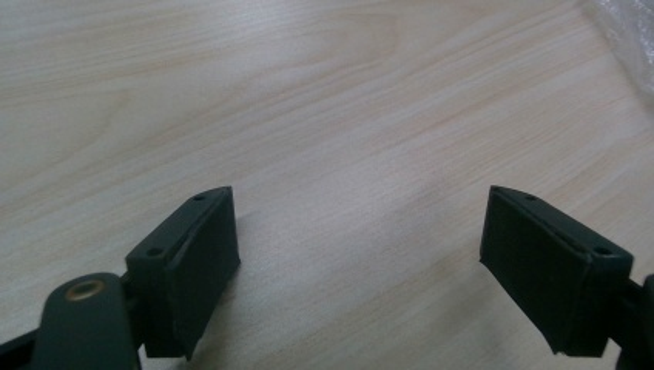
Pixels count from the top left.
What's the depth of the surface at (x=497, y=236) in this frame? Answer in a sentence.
The surface at (x=497, y=236) appears at a camera distance of 0.090 m.

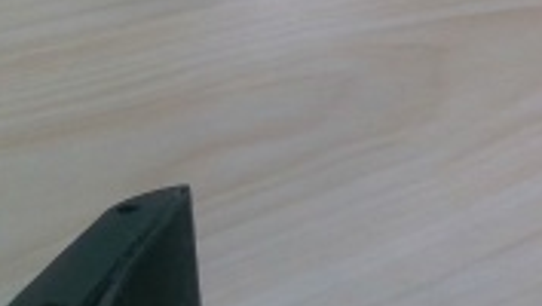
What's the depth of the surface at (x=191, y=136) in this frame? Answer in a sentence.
The surface at (x=191, y=136) appears at a camera distance of 0.172 m.

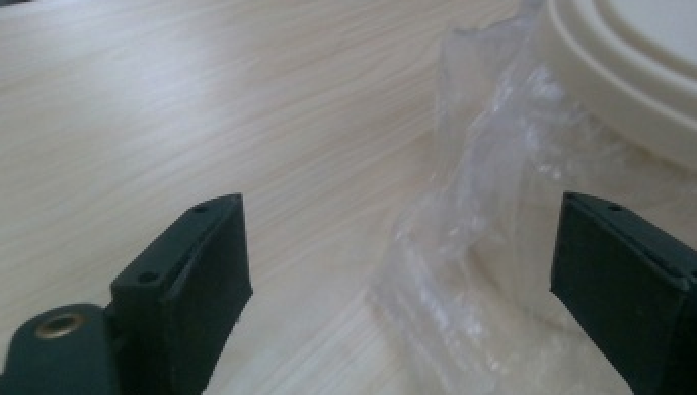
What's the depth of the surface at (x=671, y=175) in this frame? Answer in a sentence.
The surface at (x=671, y=175) appears at a camera distance of 0.140 m.

